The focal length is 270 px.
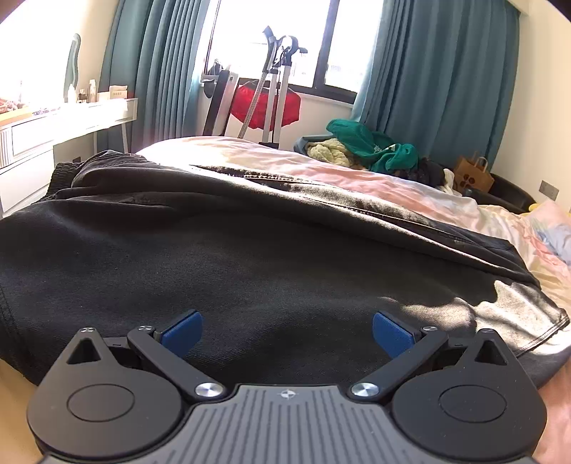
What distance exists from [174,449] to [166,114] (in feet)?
6.53

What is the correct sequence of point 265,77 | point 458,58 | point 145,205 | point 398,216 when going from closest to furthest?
point 145,205 < point 398,216 < point 265,77 < point 458,58

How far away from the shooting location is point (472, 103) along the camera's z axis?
150.1 centimetres

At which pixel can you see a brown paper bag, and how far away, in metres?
(473, 175), 1.511 metres

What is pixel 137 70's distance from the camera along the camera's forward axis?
1393 mm

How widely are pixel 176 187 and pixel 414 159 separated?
142.1 centimetres

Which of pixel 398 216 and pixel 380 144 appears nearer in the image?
pixel 398 216

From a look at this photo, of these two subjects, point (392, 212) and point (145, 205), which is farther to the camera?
point (392, 212)

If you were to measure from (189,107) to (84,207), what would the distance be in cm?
168.1

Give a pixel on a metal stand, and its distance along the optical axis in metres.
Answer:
(271,106), 1.241 metres

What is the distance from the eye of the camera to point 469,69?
1375mm

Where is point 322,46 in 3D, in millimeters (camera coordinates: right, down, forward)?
(266, -1503, 1585)

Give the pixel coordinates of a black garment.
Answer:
[221,243]

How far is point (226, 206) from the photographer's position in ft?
1.01

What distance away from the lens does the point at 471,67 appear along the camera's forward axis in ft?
4.49

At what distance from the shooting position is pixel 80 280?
163 mm

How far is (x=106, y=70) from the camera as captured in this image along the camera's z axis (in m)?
1.32

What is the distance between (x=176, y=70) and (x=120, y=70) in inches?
18.61

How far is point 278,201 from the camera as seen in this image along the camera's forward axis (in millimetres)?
304

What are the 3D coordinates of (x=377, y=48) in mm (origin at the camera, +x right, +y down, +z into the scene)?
(592, -1300, 1326)

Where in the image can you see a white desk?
(57,128)
